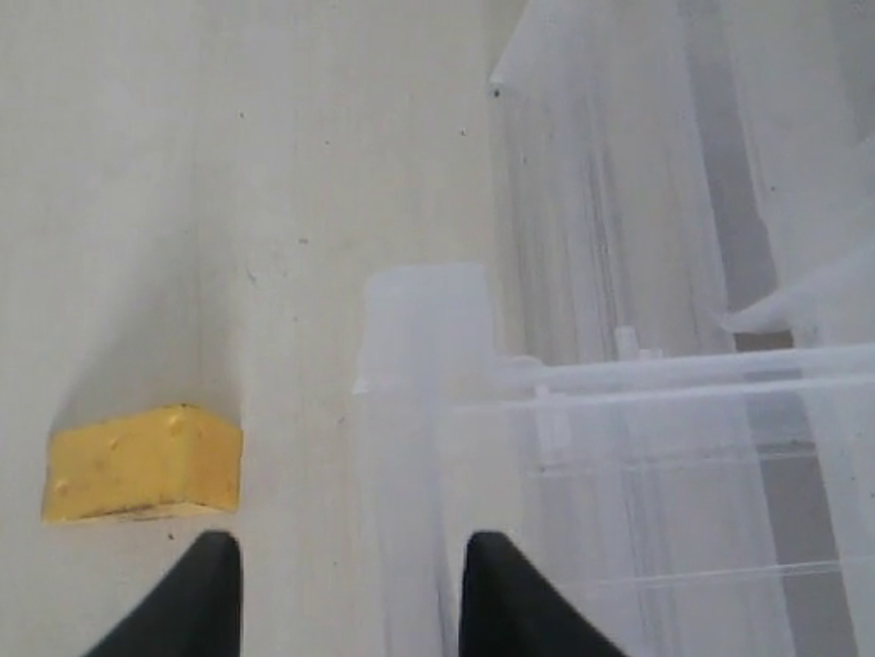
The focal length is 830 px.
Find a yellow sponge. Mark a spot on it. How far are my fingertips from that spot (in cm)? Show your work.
Where the fingertips would meet: at (361, 588), depth ≈ 12.0 cm
Yellow sponge: at (168, 461), depth ≈ 28.1 cm
Forward = object depth - fingertip depth = 28.1 - 12.0 = 16.1 cm
Right of the fingertips ≈ -6.6 cm
Down from the fingertips ≈ 0.0 cm
Total distance = √(forward² + right² + down²) = √(16.1² + (-6.6)² + 0.0²) = 17.4 cm
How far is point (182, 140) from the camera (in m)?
0.366
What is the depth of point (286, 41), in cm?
38.8
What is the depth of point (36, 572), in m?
0.304
